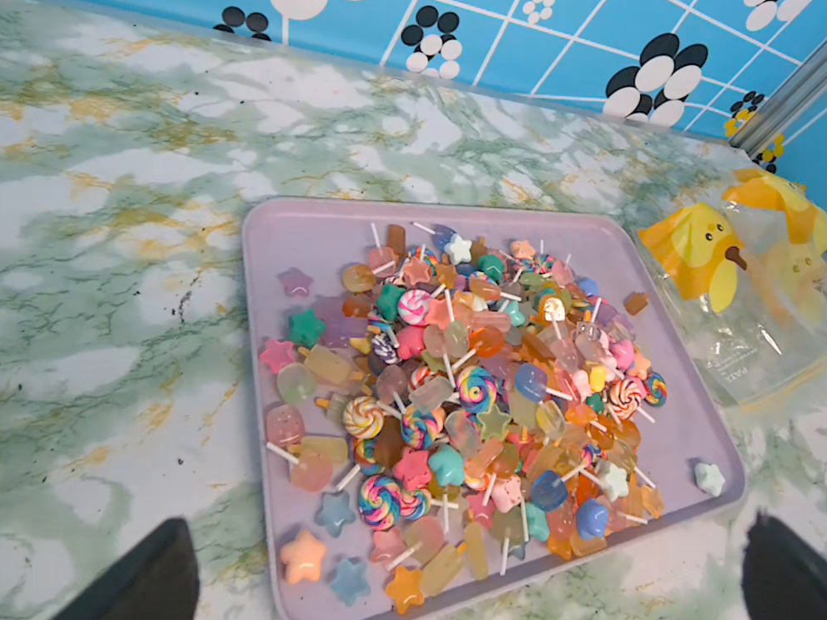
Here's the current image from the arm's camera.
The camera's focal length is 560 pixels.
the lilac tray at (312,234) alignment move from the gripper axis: left 11.2 cm, then down 10.8 cm
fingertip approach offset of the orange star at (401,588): 13.3 cm
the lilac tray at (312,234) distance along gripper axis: 32.1 cm
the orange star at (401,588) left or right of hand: left
